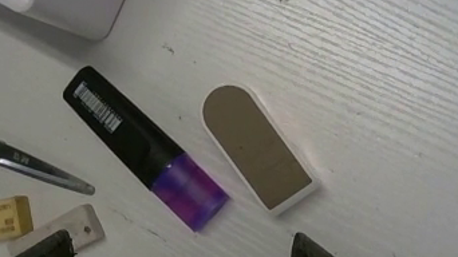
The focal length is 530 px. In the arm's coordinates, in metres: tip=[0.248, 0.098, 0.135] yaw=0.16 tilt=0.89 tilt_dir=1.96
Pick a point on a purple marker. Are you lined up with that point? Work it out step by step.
Purple marker: pixel (149, 149)
Going straight down, the gripper lands at: (256, 213)
Offset right in the image ≈ -0.052 m
Offset up in the image ≈ 0.033 m
Image right, in the arm's axes = (cos(yaw), sin(yaw)) = (cos(0.16), sin(0.16)) = (0.987, 0.159)
Image up, in the arm's axes = (-sin(yaw), cos(yaw)) = (-0.159, 0.987)
Move = offset right · image right + offset up · image up = -0.052 · (0.987, 0.159) + 0.033 · (-0.159, 0.987) = (-0.057, 0.024) m
Target = tip + move = (0.248, 0.098) + (-0.057, 0.024) = (0.191, 0.122) m
Length of the move = √((-0.057)² + 0.024²) = 0.062 m
Lined up (within 0.02 m)? 0.062 ≥ 0.02, so no
